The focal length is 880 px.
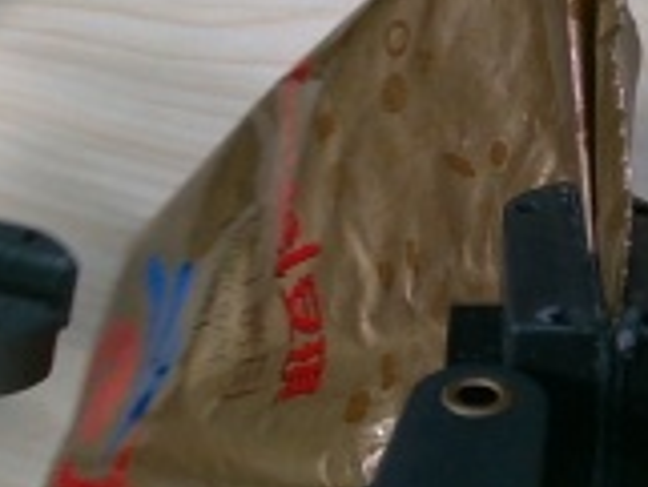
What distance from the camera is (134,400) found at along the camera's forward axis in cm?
19.0

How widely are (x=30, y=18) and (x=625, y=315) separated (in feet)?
1.12

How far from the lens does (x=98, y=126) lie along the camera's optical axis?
304 millimetres

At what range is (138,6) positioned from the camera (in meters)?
0.33

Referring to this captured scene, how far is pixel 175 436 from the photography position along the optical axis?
0.18 m

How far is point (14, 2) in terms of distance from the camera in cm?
38.7

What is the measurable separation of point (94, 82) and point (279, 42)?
7.8 cm

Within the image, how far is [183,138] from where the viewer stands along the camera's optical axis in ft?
0.91

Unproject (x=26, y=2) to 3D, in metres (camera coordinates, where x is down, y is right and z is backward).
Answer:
(-0.100, -0.120, -0.382)

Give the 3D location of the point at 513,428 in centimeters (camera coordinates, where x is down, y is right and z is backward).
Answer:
(1.4, 1.4, -6.6)

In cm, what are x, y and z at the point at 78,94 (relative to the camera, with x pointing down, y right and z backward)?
(-5.2, -8.3, -32.1)

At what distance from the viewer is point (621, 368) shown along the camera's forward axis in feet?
0.24

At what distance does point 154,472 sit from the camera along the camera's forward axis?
18.4 centimetres

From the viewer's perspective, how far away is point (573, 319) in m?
0.07
